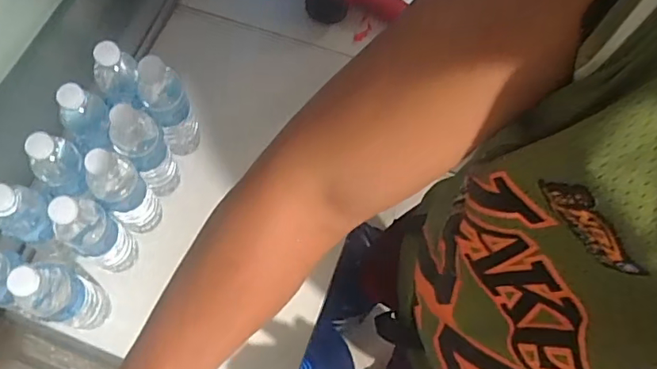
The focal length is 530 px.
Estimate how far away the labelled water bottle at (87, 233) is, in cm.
67.6
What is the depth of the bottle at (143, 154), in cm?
71.8
